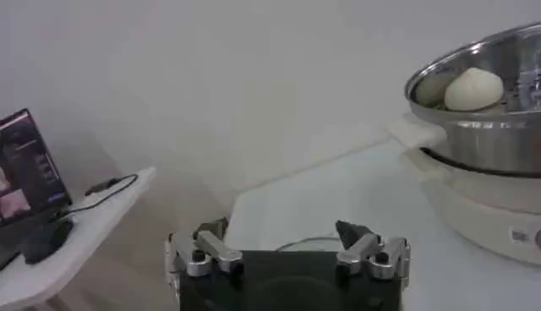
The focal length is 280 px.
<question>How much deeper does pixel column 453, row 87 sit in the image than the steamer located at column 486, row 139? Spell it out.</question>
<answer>fifteen centimetres</answer>
